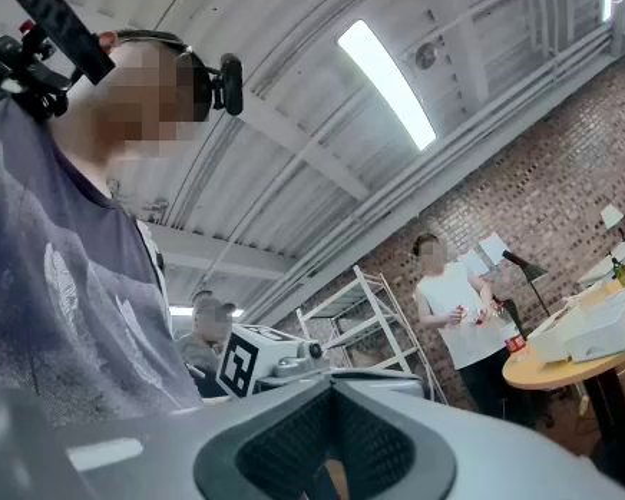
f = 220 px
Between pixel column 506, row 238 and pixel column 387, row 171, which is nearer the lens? pixel column 506, row 238
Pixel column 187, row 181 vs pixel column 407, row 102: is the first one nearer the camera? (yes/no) no
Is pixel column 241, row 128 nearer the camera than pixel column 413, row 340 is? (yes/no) yes
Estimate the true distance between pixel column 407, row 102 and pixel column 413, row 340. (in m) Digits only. 2.40
